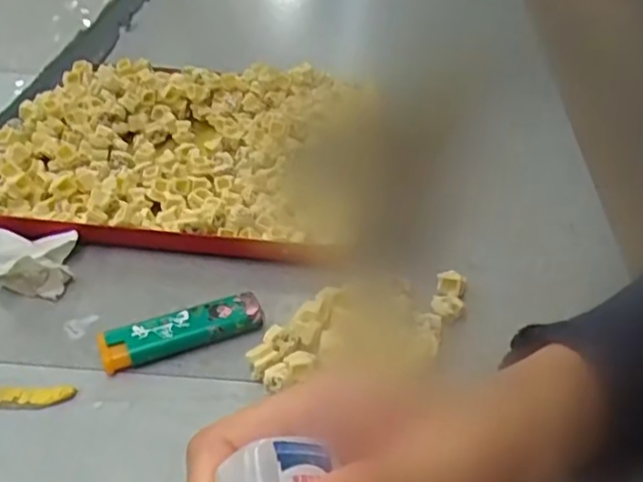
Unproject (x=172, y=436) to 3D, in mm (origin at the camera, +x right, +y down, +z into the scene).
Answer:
(-66, 86, 300)

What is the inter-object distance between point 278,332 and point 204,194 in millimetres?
126

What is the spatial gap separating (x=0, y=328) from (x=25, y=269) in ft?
0.107

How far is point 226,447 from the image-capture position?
0.594 feet

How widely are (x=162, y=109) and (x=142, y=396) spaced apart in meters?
0.253

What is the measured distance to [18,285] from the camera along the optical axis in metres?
0.363

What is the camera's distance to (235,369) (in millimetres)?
328

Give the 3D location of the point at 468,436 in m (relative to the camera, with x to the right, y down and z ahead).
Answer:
(0.041, 0.054, 0.186)

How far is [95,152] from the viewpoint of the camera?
1.484 ft

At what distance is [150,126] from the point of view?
484 mm

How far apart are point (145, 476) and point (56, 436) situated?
0.046m

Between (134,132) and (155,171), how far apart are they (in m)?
0.066

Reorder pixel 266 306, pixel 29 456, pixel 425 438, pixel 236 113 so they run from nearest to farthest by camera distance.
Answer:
pixel 425 438 → pixel 29 456 → pixel 266 306 → pixel 236 113

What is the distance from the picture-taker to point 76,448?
0.294 metres

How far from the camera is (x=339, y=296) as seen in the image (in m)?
0.346

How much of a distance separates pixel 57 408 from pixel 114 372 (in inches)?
1.13

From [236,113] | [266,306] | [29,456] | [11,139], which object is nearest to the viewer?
[29,456]

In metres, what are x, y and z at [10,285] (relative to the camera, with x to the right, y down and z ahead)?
(-0.166, 0.024, 0.363)

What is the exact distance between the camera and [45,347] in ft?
1.106

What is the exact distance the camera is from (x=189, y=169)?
0.442 m

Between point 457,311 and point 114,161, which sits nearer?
point 457,311

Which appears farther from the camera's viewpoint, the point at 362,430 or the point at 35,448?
the point at 35,448
